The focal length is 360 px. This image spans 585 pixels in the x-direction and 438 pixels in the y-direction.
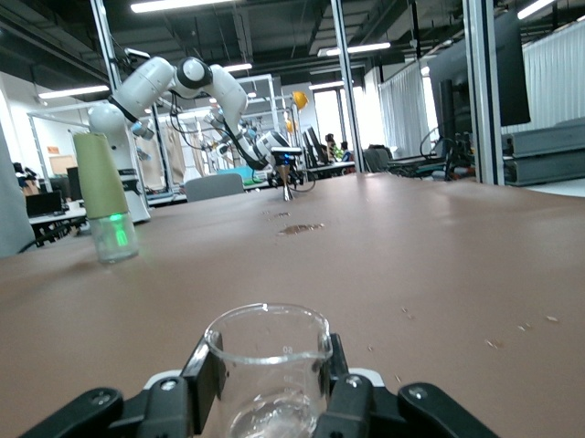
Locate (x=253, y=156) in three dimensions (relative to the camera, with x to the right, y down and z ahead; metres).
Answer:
(-0.150, -0.233, 1.293)

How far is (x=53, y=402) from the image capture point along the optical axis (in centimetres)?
22.9

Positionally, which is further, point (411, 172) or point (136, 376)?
point (411, 172)

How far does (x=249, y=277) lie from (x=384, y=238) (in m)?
0.202

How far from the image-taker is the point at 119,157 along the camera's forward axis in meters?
1.138

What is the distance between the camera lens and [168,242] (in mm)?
774

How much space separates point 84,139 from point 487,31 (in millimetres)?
774

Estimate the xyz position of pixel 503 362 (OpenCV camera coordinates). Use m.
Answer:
(0.117, 0.080, 0.196)

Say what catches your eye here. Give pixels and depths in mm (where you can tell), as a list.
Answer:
- tall pale yellow-green bottle (103, 196): 620 mm
- tiny clear glass cup (268, 366)

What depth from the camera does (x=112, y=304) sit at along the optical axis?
0.410 metres

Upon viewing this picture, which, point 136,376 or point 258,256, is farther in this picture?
point 258,256

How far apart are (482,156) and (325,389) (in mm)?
737

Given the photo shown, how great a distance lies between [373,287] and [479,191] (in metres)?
0.509

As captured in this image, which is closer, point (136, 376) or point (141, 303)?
point (136, 376)

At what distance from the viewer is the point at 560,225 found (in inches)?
16.59

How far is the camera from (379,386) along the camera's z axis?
0.435ft

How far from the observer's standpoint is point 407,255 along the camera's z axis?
41.1 cm

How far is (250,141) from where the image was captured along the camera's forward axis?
139.7 centimetres
